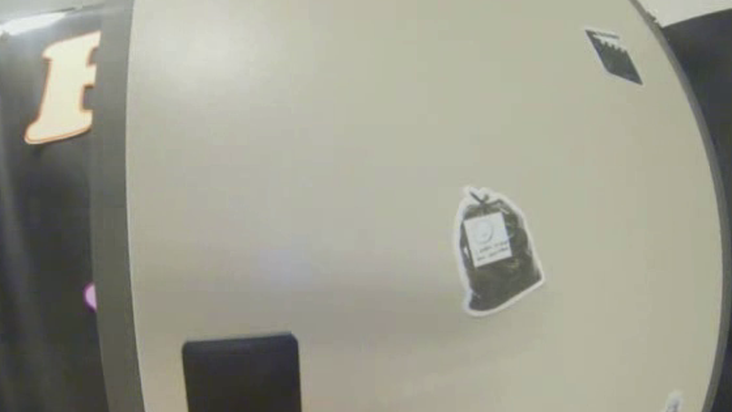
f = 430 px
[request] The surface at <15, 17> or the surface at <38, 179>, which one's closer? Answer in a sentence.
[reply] Between the surface at <15, 17> and the surface at <38, 179>, the nearer to the camera turns out to be the surface at <38, 179>.
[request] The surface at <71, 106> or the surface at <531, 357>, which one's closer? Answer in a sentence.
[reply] Between the surface at <71, 106> and the surface at <531, 357>, the nearer to the camera turns out to be the surface at <531, 357>.
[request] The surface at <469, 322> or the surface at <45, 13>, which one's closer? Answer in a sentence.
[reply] Between the surface at <469, 322> and the surface at <45, 13>, the nearer to the camera turns out to be the surface at <469, 322>.
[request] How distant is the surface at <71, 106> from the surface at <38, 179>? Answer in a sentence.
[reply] The direct distance between the surface at <38, 179> and the surface at <71, 106> works out to 18.2 cm.
